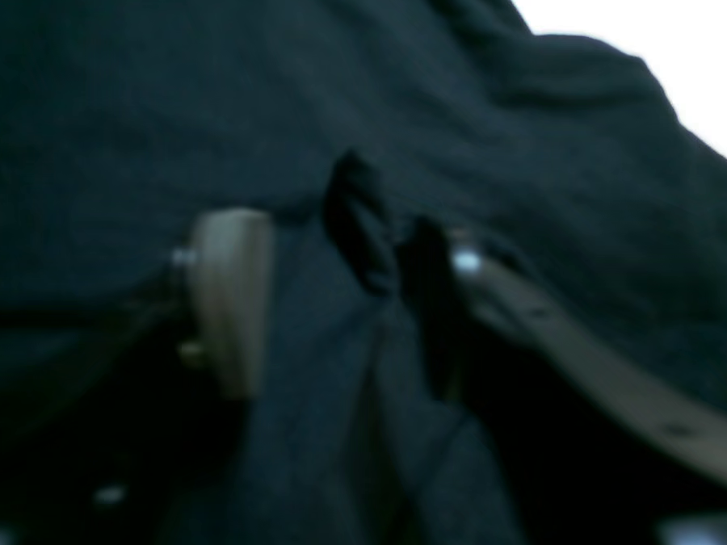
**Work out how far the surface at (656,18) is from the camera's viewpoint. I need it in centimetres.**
Estimated at 27cm.

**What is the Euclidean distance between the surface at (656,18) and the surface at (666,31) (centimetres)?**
Estimated: 1cm.

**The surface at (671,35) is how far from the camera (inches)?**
The depth is 11in.

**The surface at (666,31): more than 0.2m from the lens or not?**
yes

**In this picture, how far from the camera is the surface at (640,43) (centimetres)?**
It's roughly 26cm from the lens.

